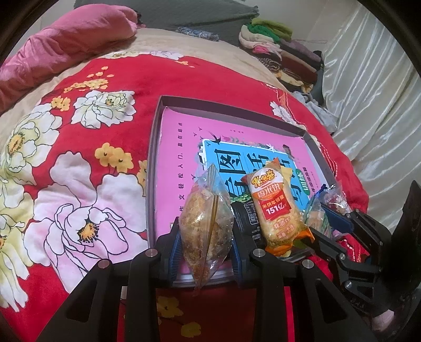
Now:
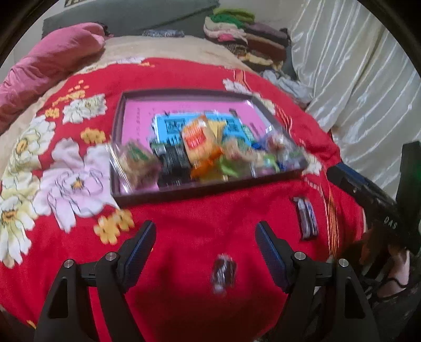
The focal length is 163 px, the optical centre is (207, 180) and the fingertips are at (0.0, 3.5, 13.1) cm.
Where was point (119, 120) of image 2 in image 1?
[155, 136]
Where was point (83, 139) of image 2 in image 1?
[98, 160]
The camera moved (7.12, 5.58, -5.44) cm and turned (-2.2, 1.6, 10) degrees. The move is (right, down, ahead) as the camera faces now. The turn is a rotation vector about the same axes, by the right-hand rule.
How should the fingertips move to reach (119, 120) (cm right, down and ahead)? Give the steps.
Match in image 1: (155, 136)
Lens distortion: too large to triangulate
Depth: about 22.1 cm
Right of the camera: about -14.1 cm
Down from the camera: about -9.7 cm
From the fingertips = (right, down, depth) - fingertips = (-14.1, -9.7, 22.1) - (0.0, 3.5, 13.1) = (-14.1, -13.2, 9.0) cm
Between the fingers? no
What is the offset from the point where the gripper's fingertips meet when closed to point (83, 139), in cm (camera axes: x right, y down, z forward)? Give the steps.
Match in image 1: (98, 160)
Lens distortion: too large to triangulate
Depth: about 18.9 cm
Right of the camera: about -18.8 cm
Down from the camera: about -6.1 cm
From the fingertips = (right, down, depth) - fingertips = (-18.8, -6.1, 18.9) - (0.0, 3.5, 13.1) = (-18.8, -9.6, 5.8) cm
Between the fingers? no
